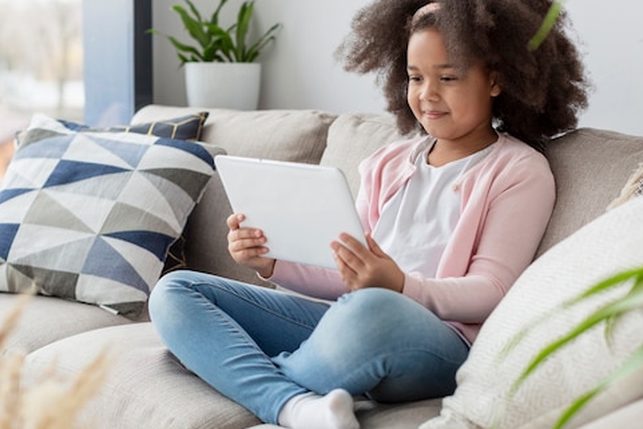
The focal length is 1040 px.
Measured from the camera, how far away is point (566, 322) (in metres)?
1.23

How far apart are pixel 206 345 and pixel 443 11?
739 mm

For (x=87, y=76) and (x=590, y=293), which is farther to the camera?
(x=87, y=76)

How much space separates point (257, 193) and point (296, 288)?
0.28m

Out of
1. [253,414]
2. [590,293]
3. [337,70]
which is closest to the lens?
[590,293]

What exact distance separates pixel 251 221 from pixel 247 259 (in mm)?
77

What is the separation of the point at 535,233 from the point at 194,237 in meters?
1.01

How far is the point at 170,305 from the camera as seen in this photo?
69.3 inches

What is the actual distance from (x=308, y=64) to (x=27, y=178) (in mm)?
998

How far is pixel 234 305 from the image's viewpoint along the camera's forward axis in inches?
71.6

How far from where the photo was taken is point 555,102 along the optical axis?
6.31 ft

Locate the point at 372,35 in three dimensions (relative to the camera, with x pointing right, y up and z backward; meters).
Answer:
(0.10, 0.36, -2.06)

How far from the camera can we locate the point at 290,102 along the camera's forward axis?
127 inches

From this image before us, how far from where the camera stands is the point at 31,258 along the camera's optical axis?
90.5 inches

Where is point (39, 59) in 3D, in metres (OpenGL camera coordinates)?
(-0.93, 0.51, -3.44)

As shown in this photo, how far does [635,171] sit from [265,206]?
62cm

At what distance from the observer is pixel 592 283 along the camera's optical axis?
49.2 inches

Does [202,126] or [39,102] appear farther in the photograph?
[39,102]

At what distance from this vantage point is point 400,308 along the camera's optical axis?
154 cm

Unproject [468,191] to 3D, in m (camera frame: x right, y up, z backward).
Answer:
(0.26, 0.04, -1.84)

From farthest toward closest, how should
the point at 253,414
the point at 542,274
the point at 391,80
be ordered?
1. the point at 391,80
2. the point at 253,414
3. the point at 542,274

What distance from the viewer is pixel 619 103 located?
7.29 feet

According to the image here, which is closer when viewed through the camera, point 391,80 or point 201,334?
point 201,334
